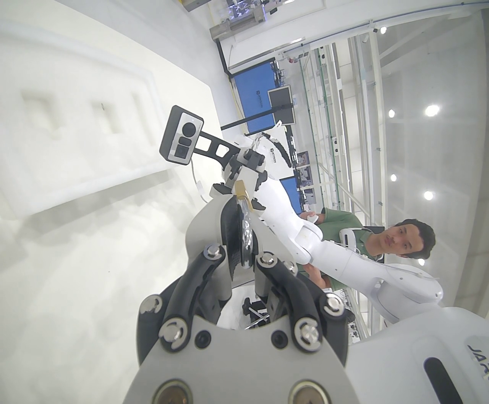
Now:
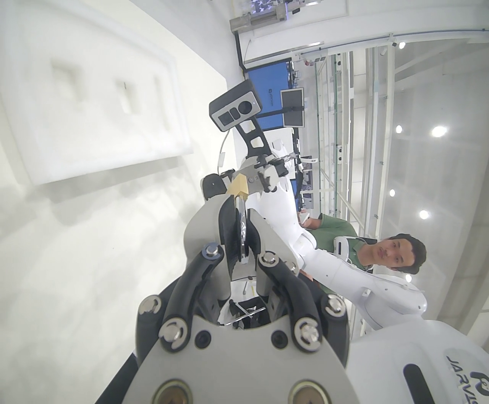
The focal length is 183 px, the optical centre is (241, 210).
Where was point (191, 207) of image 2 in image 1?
[188, 218]
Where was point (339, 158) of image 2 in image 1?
[335, 150]
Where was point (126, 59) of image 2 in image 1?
[100, 80]
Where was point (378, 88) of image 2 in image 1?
[365, 76]
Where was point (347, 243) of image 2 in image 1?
[353, 235]
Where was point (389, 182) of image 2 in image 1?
[388, 167]
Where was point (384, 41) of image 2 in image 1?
[365, 28]
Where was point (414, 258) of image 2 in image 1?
[423, 242]
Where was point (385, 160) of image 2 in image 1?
[382, 146]
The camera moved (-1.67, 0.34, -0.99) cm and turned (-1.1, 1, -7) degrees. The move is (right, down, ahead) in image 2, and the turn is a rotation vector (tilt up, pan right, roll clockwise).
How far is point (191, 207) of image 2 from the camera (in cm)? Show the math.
In image 1: (188, 218)
Lens distortion: small
With the camera's turn undone = (188, 218) rotated by (1.1, -1, 7) degrees = (184, 208)
Disparity in x = 184 - 191 = -7 px, too small to triangulate
Depth: about 50.9 cm
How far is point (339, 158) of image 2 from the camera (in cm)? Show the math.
In image 1: (335, 150)
Lens distortion: small
With the camera's turn undone = (335, 150) rotated by (1.1, -1, 7) degrees = (338, 158)
Disparity in x = 338 - 339 = -1 px, too small to triangulate
Depth: about 458.3 cm
